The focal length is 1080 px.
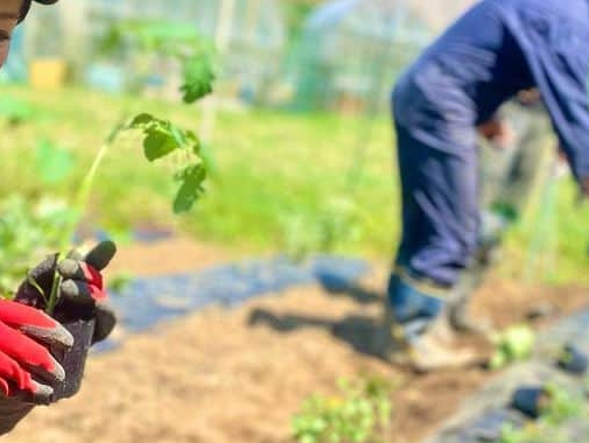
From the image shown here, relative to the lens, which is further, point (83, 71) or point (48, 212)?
point (83, 71)

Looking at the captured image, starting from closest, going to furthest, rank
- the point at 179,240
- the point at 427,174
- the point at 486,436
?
the point at 486,436
the point at 427,174
the point at 179,240

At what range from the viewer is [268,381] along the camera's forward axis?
164 inches

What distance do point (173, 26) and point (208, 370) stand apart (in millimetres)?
1306

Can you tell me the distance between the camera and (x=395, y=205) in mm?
8970

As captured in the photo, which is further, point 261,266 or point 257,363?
point 261,266

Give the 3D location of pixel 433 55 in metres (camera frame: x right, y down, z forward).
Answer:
(0.52, -0.63, 4.04)

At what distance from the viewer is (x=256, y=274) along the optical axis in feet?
18.1

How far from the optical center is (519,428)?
3.62m

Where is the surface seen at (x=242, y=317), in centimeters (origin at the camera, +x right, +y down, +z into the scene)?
(-23, 43, 488)

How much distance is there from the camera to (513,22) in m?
3.82

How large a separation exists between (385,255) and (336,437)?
364 cm

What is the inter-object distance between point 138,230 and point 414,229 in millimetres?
2934

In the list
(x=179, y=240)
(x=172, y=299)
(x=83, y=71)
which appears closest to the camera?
(x=172, y=299)

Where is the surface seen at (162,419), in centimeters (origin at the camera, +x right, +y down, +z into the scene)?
(-43, 65, 361)

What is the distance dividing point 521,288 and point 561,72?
2.78 m

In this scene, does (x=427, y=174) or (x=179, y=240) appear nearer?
(x=427, y=174)

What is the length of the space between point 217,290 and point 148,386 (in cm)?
133

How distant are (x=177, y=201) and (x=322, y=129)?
1436 cm

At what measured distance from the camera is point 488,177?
568 cm

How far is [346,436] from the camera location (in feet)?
11.5

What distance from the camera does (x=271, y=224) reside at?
22.9 feet

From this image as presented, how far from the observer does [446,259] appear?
4.10 meters
